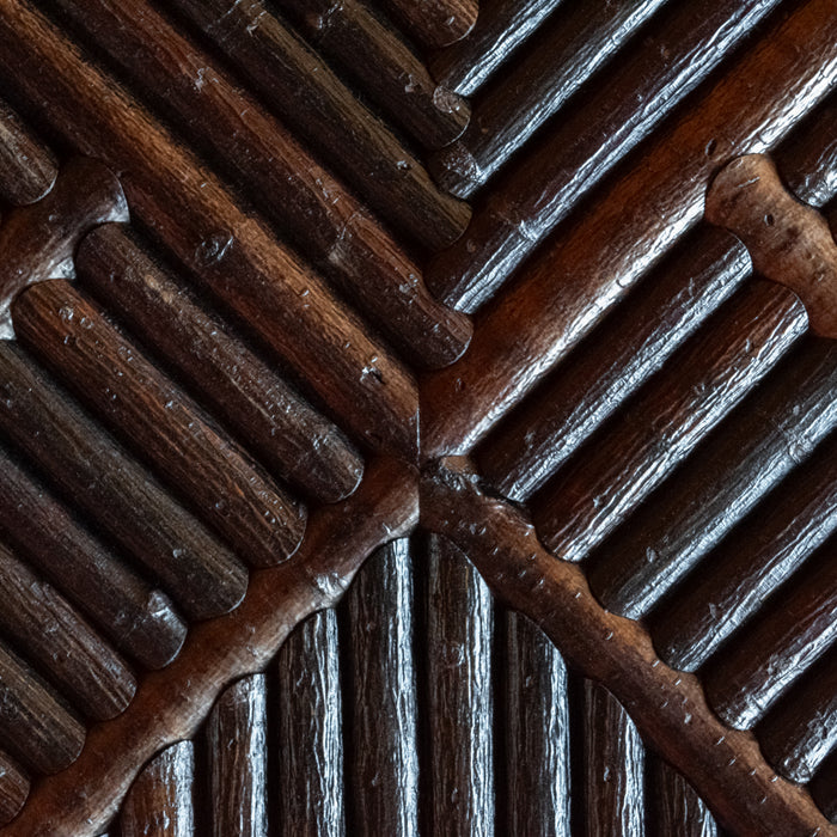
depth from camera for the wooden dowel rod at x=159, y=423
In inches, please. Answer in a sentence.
The depth of the wooden dowel rod at x=159, y=423 is 35.0 inches.
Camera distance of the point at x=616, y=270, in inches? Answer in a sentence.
From the viewpoint of this photo, the point at x=616, y=270 is 35.3 inches away.
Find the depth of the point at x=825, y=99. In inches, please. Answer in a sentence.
The point at x=825, y=99 appears at a camera distance of 35.6 inches.
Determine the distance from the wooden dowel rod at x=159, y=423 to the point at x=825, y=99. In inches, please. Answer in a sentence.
The 3D distance between the wooden dowel rod at x=159, y=423 and the point at x=825, y=99 comes to 16.6 inches.
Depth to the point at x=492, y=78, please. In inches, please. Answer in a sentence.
The point at x=492, y=78 appears at a camera distance of 36.0 inches.
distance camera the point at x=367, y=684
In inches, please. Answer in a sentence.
The point at x=367, y=684 is at a depth of 35.2 inches.
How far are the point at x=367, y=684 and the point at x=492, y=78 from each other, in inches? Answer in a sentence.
Going straight from the point at x=367, y=684 to the point at x=492, y=78 covers 13.9 inches.
